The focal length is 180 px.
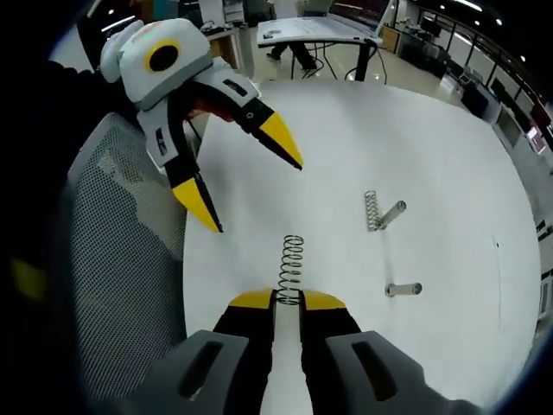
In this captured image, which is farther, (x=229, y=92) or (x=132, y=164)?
(x=132, y=164)

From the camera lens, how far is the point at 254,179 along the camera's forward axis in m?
0.254

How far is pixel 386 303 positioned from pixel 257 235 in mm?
183

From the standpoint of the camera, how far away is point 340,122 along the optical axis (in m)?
0.298

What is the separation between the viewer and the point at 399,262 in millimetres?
194

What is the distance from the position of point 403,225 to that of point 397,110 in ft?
0.974

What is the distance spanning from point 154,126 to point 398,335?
1.126ft

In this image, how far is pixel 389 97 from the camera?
344 mm

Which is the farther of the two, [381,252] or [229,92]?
[381,252]

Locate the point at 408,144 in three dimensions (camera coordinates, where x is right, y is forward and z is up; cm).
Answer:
(23.9, 27.3, 12.7)

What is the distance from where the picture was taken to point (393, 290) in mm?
167

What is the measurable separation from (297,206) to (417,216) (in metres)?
0.180

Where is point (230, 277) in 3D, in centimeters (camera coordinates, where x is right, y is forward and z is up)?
(-6.3, 20.1, -7.8)

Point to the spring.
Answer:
(292, 260)

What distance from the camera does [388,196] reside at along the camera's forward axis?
0.760 feet

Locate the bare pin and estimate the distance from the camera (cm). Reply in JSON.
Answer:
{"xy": [403, 288], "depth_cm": 14.8}

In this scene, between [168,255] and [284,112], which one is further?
[284,112]

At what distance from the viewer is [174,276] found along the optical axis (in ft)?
0.712

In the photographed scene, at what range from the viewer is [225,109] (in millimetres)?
140
